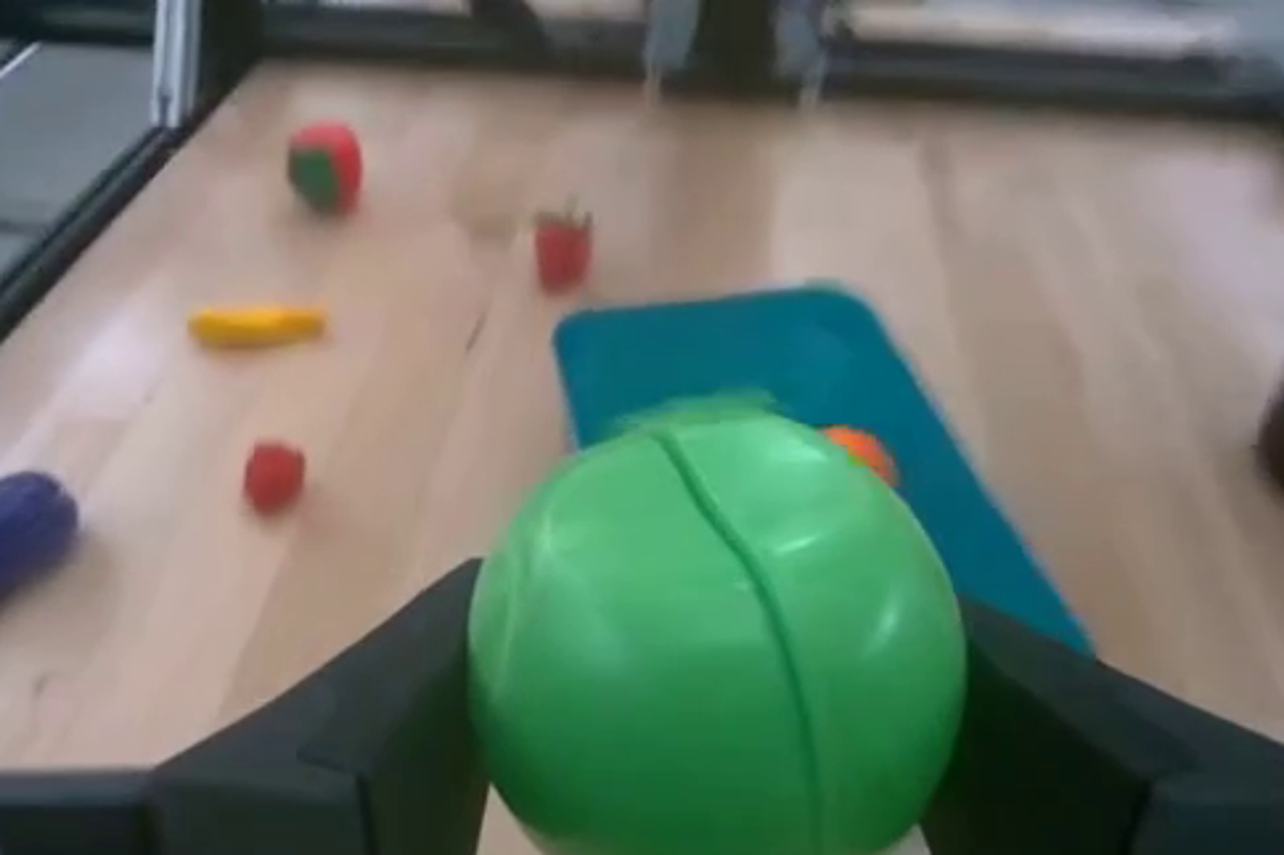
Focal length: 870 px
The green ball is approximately 4.8 centimetres in width.
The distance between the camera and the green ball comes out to 7.3 centimetres.
